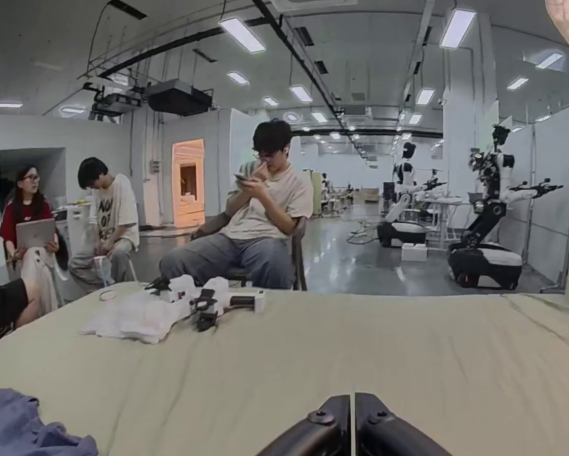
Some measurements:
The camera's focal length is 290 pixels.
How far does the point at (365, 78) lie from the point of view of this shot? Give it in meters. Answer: 7.0 m.
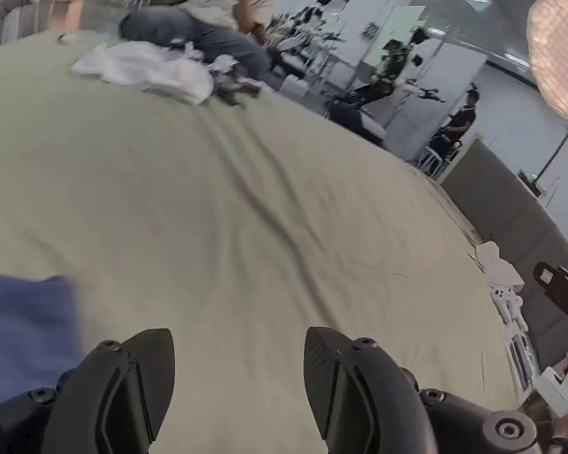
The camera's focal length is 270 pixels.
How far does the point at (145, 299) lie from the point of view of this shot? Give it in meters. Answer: 0.2 m.
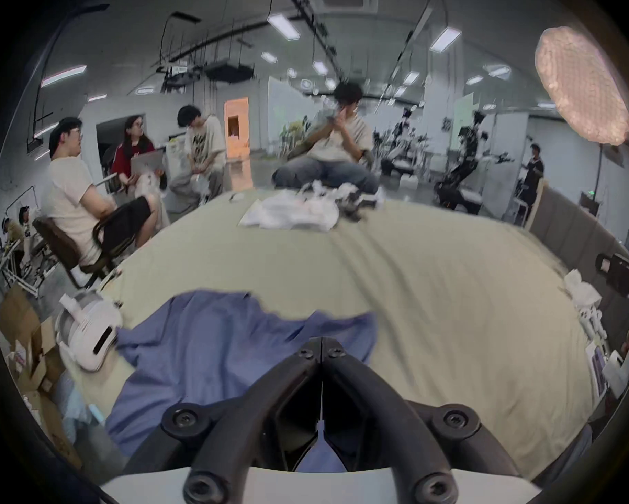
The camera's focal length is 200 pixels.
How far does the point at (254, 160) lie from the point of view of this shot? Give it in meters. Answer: 5.4 m.
